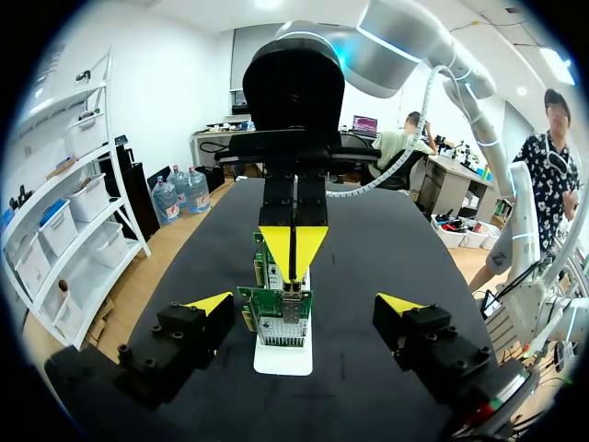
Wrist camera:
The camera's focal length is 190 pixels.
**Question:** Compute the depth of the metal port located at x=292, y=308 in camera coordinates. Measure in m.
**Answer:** The camera is 0.15 m from the metal port located at x=292, y=308.

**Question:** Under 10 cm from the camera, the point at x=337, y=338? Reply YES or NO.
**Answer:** NO

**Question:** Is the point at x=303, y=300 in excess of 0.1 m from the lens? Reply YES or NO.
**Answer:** YES

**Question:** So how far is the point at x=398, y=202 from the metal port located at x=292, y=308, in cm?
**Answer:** 63 cm

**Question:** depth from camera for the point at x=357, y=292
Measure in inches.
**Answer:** About 13 in from the camera.

